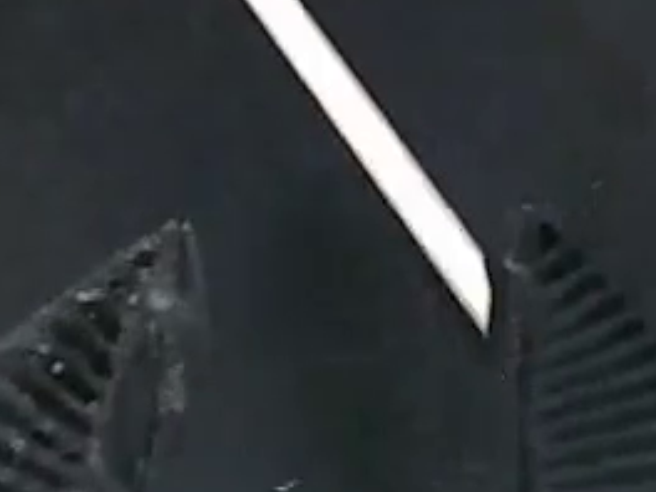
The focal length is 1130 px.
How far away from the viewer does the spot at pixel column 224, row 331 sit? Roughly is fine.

Approximately 18 cm.

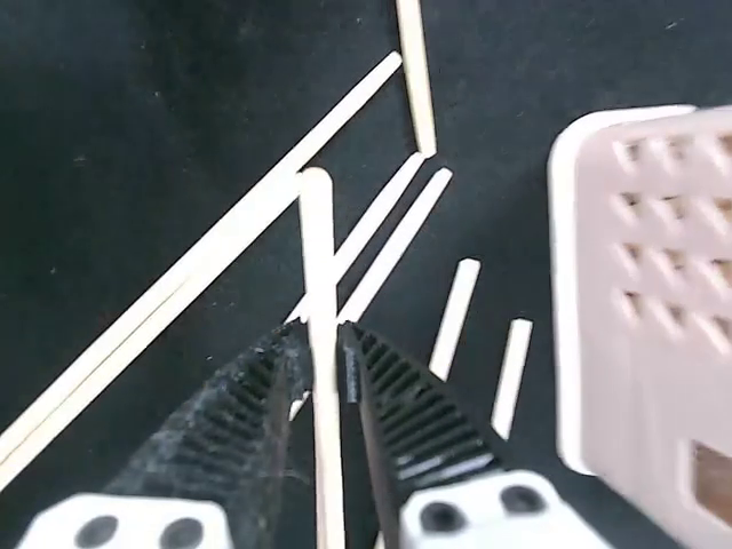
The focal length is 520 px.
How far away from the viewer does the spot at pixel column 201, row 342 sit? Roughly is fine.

Approximately 17 cm.

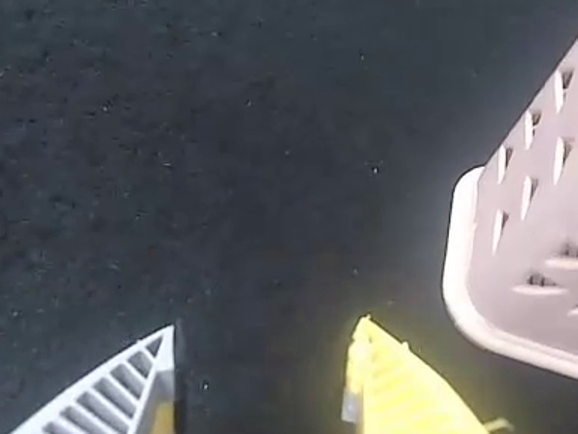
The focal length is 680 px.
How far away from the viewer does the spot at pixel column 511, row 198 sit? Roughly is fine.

Approximately 19 cm.

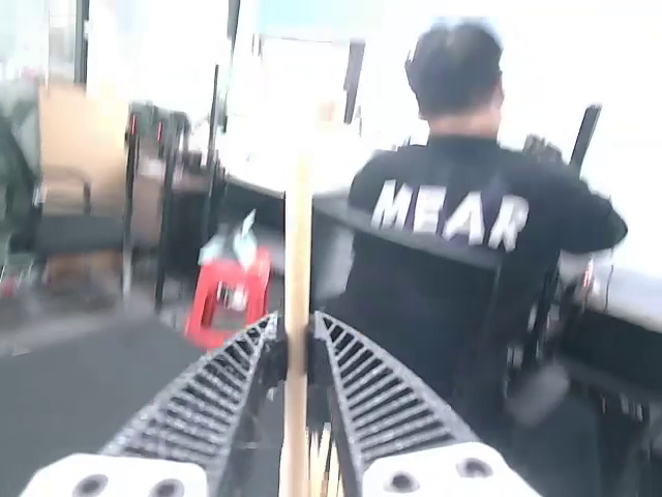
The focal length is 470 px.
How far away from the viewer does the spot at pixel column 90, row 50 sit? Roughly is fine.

Approximately 214 cm.

